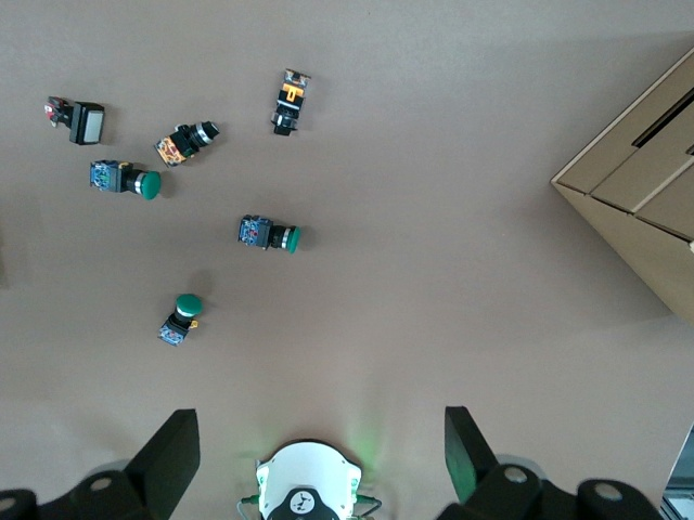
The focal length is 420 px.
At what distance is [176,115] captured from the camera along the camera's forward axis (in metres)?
0.531

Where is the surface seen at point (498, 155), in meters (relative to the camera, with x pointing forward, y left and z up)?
(0.552, -0.196, 0.141)

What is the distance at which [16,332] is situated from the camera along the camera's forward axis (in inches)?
25.78

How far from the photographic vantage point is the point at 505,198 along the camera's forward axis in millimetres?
574

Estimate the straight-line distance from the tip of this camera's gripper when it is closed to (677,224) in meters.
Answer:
0.362

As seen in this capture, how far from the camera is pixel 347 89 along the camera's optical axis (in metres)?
0.521

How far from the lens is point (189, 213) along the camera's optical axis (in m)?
0.581

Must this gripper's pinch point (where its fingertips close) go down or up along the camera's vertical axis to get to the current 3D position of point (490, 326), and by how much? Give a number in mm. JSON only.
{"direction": "down", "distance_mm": 41}

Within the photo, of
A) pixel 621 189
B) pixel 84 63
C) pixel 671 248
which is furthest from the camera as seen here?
pixel 84 63

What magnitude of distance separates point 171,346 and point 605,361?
2.298 feet

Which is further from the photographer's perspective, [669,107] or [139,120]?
[139,120]

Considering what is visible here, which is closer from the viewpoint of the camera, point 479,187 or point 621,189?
point 621,189

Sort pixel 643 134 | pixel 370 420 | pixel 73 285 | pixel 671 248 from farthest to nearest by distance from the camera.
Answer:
1. pixel 370 420
2. pixel 73 285
3. pixel 643 134
4. pixel 671 248

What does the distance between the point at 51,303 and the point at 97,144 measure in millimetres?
267

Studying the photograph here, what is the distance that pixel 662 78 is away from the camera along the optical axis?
511mm

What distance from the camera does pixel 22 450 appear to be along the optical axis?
2.463 ft

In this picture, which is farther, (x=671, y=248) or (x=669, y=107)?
(x=669, y=107)

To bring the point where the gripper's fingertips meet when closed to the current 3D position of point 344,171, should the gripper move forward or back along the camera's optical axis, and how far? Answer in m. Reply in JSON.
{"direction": "forward", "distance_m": 0.396}

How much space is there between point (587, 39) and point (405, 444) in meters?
0.670

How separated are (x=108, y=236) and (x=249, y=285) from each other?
0.209 metres

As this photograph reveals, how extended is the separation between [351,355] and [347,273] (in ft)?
0.474

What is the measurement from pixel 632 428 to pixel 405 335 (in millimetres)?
455

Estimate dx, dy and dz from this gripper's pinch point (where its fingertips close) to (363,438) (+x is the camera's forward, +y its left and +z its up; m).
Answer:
(0.575, -0.036, -0.252)

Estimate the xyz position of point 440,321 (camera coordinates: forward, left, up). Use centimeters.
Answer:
(64.9, -14.1, -9.2)

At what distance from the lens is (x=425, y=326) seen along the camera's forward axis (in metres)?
0.652

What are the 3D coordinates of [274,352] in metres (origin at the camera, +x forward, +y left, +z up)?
(0.670, 0.119, -0.145)

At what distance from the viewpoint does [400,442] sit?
2.439 feet
